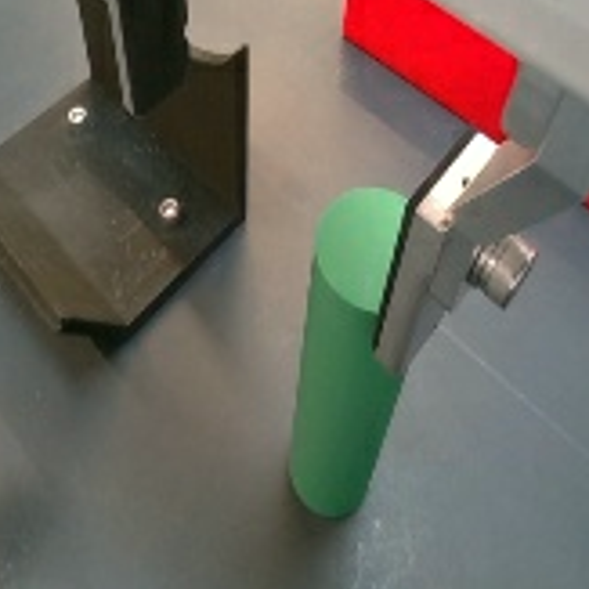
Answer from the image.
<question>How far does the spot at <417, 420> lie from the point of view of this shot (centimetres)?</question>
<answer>about 24.0 centimetres</answer>
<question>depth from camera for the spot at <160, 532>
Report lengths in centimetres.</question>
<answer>about 20.9 centimetres</answer>
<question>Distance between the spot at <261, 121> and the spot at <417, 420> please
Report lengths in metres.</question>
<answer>about 0.155 metres</answer>
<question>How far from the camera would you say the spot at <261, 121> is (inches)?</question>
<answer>about 12.6 inches</answer>
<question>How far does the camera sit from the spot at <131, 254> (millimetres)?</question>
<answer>about 260 millimetres</answer>
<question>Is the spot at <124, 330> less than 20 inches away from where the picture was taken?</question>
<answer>yes</answer>
